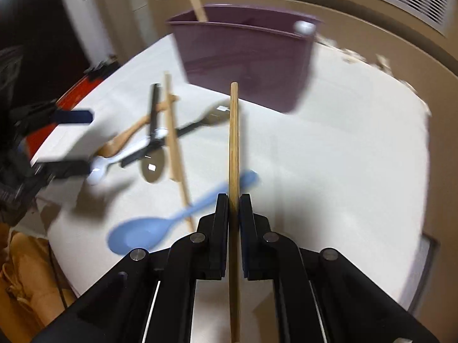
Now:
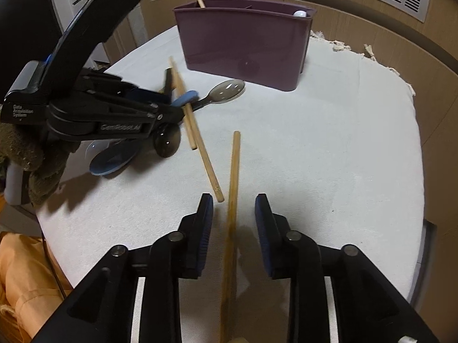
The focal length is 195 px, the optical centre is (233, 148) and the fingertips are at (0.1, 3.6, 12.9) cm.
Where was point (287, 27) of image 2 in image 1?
[286, 46]
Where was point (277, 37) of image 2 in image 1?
[275, 58]
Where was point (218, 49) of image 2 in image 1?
[214, 66]
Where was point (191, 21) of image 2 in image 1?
[187, 35]
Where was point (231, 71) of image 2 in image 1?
[229, 88]
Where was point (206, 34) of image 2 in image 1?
[203, 48]
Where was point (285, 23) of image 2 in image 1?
[284, 41]
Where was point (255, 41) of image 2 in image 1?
[254, 58]
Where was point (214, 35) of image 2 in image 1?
[210, 51]
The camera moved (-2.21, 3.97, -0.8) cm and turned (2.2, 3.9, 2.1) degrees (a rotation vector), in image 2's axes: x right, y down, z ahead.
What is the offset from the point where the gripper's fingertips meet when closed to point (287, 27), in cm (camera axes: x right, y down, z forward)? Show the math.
In image 1: (286, 46)
Lens distortion: too large to triangulate
Depth ~ 17.8 cm
Right of the camera ~ 5.9 cm
Down from the camera ~ -13.2 cm
From the fingertips = (right, down, depth) - fingertips = (5.9, -13.2, 17.8) - (0.1, 3.6, 12.9) = (5.8, -16.8, 4.9) cm
Would the fingertips close on that exact spot? no
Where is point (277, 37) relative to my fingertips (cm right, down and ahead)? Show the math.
In image 1: (275, 58)
Lens distortion: too large to triangulate
Depth ~ 19.3 cm
Right of the camera ~ 5.1 cm
Down from the camera ~ -12.6 cm
From the fingertips = (right, down, depth) - fingertips = (5.1, -12.6, 19.3) - (0.1, 3.6, 12.9) = (5.0, -16.2, 6.4) cm
Would the fingertips close on that exact spot? no
